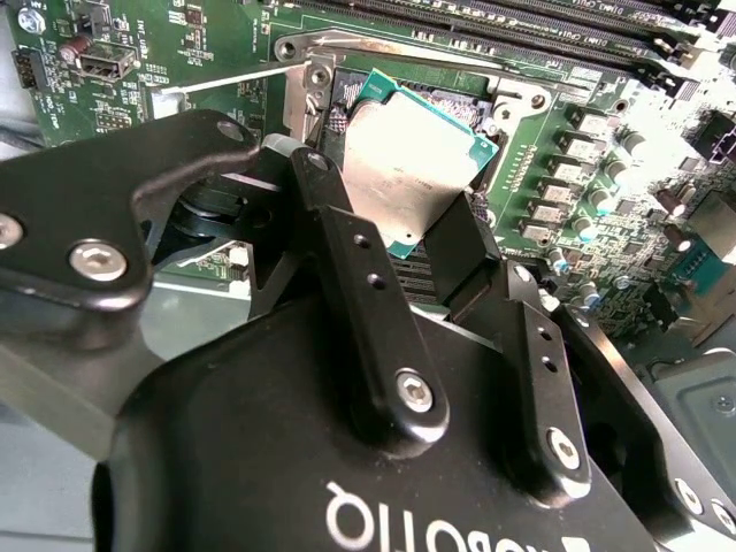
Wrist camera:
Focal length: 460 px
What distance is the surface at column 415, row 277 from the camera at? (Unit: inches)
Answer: 8.8
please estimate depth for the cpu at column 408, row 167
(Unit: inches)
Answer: 5.8
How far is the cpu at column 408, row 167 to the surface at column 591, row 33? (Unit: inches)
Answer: 3.0
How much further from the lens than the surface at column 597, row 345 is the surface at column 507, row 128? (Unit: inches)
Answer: 2.2
